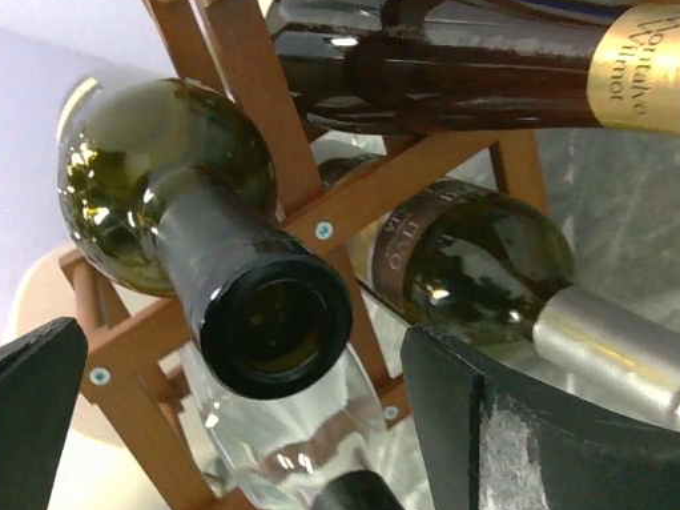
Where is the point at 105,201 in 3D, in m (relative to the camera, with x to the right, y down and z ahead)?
(-0.071, -0.016, 0.168)

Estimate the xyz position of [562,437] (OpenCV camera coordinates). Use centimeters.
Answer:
(2.8, 2.3, 7.7)

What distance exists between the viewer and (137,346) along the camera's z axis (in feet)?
0.700

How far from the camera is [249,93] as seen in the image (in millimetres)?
211

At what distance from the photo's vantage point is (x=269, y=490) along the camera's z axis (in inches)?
8.52

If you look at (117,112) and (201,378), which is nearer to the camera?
(117,112)

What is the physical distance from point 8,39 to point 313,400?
0.696 meters

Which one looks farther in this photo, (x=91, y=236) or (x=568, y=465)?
(x=91, y=236)

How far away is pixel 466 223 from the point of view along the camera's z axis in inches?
9.58

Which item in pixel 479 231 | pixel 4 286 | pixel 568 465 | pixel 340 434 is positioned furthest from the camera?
pixel 4 286

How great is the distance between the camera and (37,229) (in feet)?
2.170

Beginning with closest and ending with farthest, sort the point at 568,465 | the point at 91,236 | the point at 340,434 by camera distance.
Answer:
the point at 568,465 < the point at 91,236 < the point at 340,434

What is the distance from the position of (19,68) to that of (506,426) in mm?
772

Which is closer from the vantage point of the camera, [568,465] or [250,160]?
[568,465]

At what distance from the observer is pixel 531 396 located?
9.7cm

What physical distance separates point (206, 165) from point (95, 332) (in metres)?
0.101

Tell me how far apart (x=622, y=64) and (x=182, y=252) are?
109 mm

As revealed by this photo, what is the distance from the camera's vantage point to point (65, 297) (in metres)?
0.484

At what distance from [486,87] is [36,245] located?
2.068 ft

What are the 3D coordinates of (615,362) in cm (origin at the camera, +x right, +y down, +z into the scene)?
(8.5, 3.4, 19.2)

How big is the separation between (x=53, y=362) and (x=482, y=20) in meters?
0.152

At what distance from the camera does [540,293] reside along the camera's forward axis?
220 millimetres

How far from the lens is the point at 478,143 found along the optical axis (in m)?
0.255
